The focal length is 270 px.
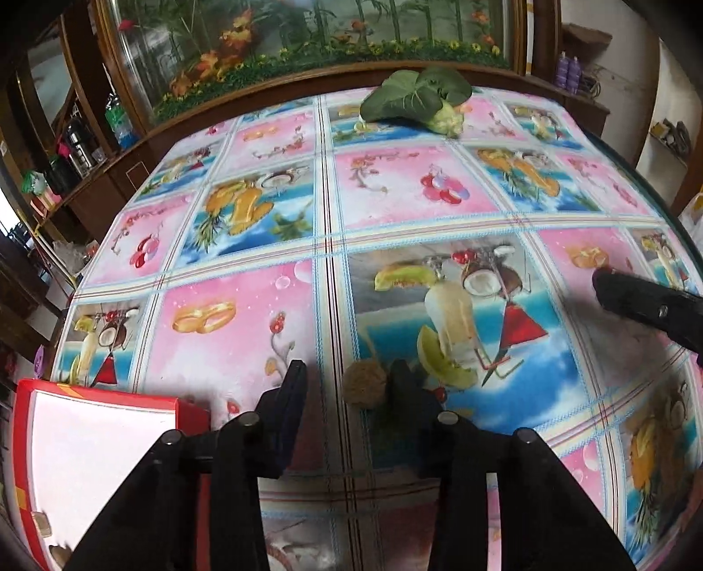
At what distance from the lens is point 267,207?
21.7 cm

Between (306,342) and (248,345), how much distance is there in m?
0.035

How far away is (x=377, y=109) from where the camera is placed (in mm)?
270

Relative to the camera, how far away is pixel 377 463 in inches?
4.10

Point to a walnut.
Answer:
(361, 387)

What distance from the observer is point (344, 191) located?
0.215 metres

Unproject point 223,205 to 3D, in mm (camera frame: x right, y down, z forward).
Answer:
(-122, -89, 233)

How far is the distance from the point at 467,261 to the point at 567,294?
75mm

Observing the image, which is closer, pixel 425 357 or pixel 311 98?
pixel 425 357

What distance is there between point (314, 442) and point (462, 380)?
0.251 ft

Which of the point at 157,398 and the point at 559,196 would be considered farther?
the point at 559,196

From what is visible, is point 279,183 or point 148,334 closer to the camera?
point 148,334

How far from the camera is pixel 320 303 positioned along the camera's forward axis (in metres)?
0.155

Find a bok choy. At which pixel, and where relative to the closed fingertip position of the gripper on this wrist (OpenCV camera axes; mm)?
(418, 99), offset (79, -260, 111)

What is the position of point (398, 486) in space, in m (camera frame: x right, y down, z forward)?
(0.022, 0.083, 0.097)

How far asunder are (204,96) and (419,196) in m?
1.183

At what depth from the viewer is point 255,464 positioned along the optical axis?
67 millimetres

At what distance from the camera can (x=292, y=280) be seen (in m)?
0.168

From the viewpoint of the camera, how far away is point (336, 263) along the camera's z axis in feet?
0.559
